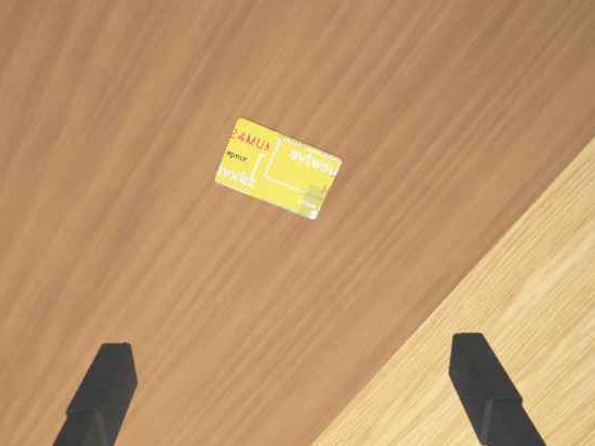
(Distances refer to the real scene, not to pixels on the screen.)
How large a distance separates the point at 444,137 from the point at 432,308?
0.493 feet

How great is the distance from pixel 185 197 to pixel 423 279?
0.21 meters

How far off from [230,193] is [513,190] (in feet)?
0.74

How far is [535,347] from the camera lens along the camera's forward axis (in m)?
1.20

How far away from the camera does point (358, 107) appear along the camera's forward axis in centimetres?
36.5

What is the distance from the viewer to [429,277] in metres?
0.42

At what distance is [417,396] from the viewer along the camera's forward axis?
1242 mm

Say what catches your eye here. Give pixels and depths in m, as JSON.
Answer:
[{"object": "card", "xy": [277, 169], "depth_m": 0.378}]

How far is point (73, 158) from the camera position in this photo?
1.205ft

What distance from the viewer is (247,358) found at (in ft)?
1.45

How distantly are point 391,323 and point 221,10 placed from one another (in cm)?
29.0

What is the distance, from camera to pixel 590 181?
1052 millimetres

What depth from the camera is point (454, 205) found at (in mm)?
398

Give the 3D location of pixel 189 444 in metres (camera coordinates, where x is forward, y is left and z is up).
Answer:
(0.476, 0.105, -0.214)

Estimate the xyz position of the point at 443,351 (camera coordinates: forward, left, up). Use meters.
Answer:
(1.195, -0.352, -0.309)
